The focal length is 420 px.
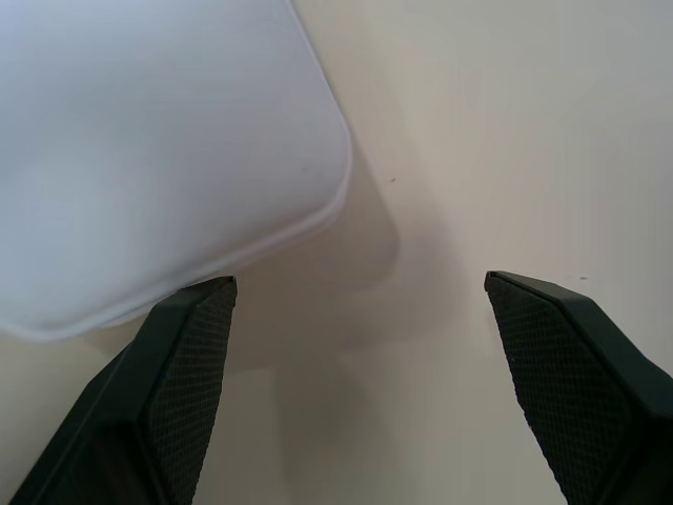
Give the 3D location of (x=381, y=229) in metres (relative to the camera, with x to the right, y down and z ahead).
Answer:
(0.015, -0.006, 0.119)

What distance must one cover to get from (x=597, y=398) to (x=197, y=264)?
7.5cm

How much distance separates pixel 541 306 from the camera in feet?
0.25

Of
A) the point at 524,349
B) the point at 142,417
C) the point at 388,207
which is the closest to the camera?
the point at 142,417

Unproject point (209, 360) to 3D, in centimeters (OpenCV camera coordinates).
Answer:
(-2.3, 2.1, 7.9)

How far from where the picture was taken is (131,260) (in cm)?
8.6

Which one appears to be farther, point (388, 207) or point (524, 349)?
point (388, 207)

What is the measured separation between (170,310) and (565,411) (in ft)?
0.23

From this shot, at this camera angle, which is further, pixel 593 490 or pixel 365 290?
pixel 365 290

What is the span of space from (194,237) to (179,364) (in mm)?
31

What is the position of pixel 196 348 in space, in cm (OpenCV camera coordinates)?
(-2.3, 1.7, 7.1)

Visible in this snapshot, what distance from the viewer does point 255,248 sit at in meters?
0.10

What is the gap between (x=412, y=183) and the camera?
127 millimetres

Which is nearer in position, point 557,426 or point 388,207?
point 557,426

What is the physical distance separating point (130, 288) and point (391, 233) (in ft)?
0.23

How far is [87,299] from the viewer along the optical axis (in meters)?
0.09

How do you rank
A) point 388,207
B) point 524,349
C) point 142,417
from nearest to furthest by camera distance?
point 142,417 < point 524,349 < point 388,207

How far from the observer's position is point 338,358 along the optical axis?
0.11m

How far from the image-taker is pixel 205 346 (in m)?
0.08

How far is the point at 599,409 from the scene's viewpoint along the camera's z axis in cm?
6.1

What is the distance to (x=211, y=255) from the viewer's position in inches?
3.47
